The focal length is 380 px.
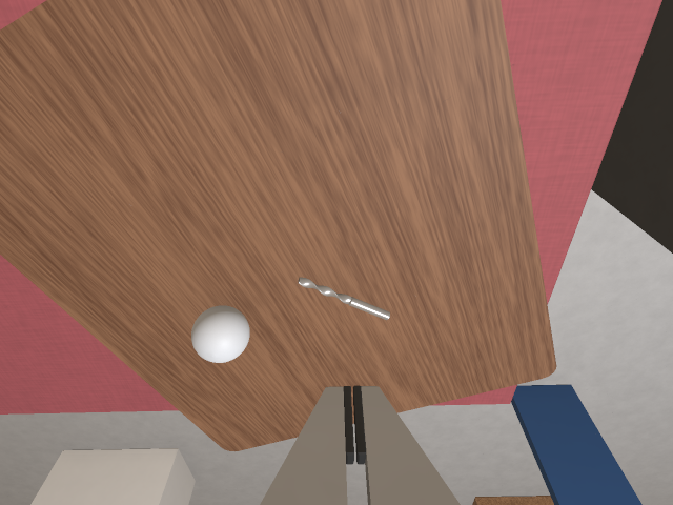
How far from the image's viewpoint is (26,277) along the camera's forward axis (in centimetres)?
28.6

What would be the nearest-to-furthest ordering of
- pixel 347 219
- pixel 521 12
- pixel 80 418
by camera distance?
1. pixel 521 12
2. pixel 347 219
3. pixel 80 418

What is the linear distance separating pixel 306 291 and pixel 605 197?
0.717 m

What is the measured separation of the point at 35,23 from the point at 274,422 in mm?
368

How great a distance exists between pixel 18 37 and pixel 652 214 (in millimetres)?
811

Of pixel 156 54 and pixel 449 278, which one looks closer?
pixel 156 54

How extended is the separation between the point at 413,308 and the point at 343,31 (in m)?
0.201

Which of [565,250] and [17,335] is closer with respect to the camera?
[565,250]

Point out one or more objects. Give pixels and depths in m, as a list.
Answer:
- ball [220,334]: 0.269 m

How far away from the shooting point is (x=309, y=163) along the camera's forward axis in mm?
234

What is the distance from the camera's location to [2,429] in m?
1.725

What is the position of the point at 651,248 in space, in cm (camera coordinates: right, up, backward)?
(95.8, 1.1, -115.1)

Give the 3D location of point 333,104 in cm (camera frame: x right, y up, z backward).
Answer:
(-0.1, 8.4, -21.4)

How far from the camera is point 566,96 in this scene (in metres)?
0.212

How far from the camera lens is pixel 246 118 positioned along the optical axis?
219 millimetres

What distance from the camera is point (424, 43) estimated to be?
0.197 metres

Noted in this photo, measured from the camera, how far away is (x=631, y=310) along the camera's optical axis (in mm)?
1297

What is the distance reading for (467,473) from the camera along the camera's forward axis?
6.402ft
